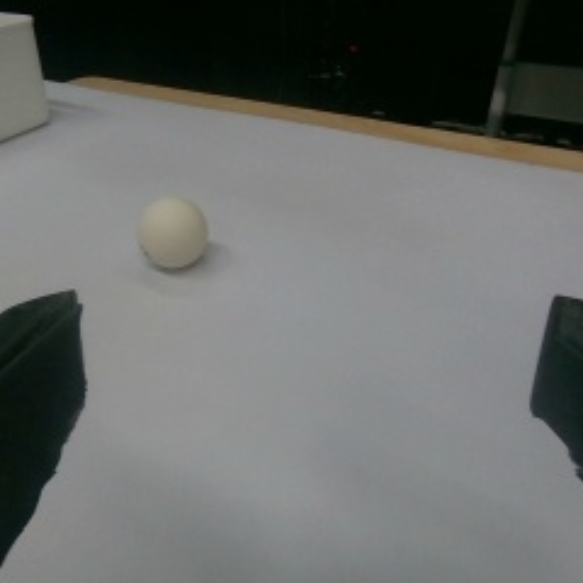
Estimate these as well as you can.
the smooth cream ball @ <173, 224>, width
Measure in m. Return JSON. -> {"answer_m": 0.037}
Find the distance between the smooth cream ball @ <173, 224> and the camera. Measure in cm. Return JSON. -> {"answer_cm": 28.5}
